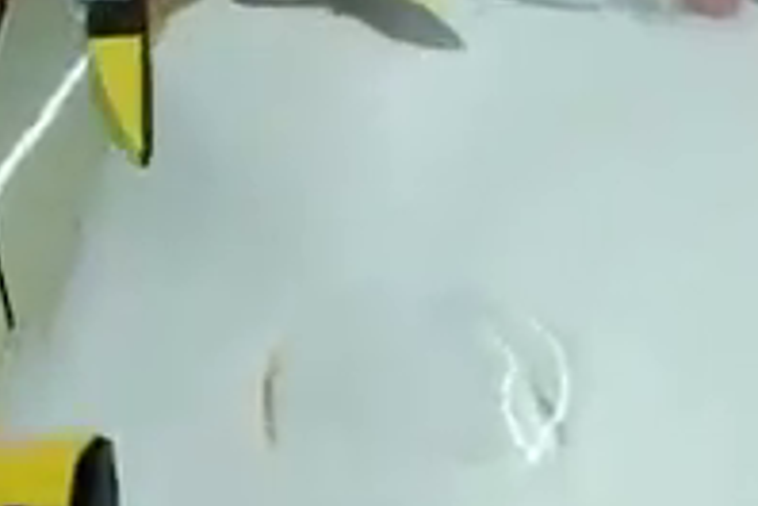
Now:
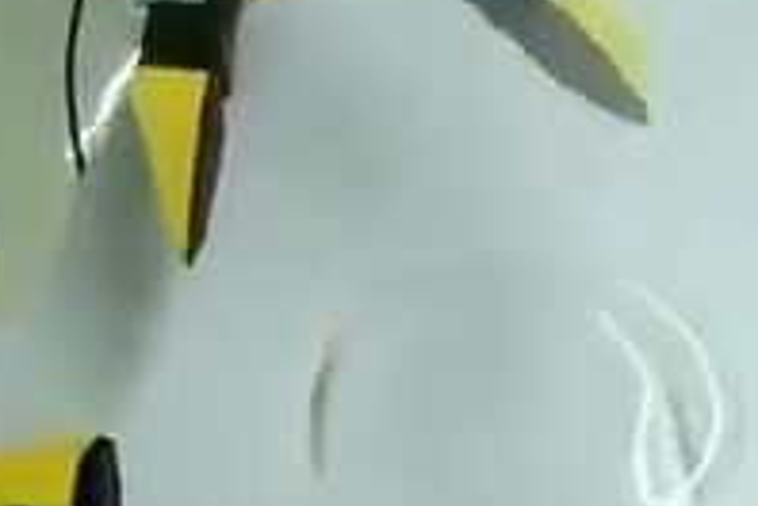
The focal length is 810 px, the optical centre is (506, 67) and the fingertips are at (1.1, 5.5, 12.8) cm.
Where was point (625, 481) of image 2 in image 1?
[503, 430]
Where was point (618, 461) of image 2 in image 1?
[496, 417]
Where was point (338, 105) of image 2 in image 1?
[250, 162]
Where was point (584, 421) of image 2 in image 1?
[471, 391]
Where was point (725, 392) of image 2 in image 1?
[574, 367]
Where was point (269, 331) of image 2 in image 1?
[222, 348]
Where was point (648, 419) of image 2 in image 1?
[513, 385]
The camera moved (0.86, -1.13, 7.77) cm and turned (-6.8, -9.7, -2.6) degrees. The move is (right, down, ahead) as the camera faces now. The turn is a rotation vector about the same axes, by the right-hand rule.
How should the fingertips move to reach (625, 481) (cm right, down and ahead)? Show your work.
Match in image 1: (503, 430)
Lens distortion: large, but it has little effect on this depth
Corrected for the turn = (503, 430) rotated by (6.8, 9.7, 2.6) degrees = (625, 326)
Disparity in y = 326 - 481 = -155 px
Pixels from centre = 326 - 67 = 259 px
Depth = (focal length * move down - pixels from centre * move ahead) / disparity = (810 * (-1.13) - 259 * 7.77) / (-155) = (-915.3 - 2012.43) / (-155) = -2927.73 / (-155) = 18.9 cm
Right of the camera: about 3.1 cm
Down from the camera: about 10.8 cm
From the fingertips = (right, down, depth) - fingertips = (3.1, 10.8, 18.9) - (1.1, 5.5, 12.8) = (2.0, 5.3, 6.1) cm
Between the fingers? no
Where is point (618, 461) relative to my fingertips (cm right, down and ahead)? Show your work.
Match in image 1: (496, 417)
Lens distortion: large, but it has little effect on this depth
Corrected for the turn = (496, 417) rotated by (6.8, 9.7, 2.6) degrees = (618, 313)
Disparity in y = 313 - 461 = -148 px
Pixels from centre = 313 - 67 = 246 px
Depth = (focal length * move down - pixels from centre * move ahead) / disparity = (810 * (-1.13) - 246 * 7.77) / (-148) = (-915.3 - 1911.42) / (-148) = -2826.72 / (-148) = 19.1 cm
Right of the camera: about 2.9 cm
Down from the camera: about 10.2 cm
From the fingertips = (right, down, depth) - fingertips = (2.9, 10.2, 19.1) - (1.1, 5.5, 12.8) = (1.8, 4.7, 6.3) cm
Between the fingers? no
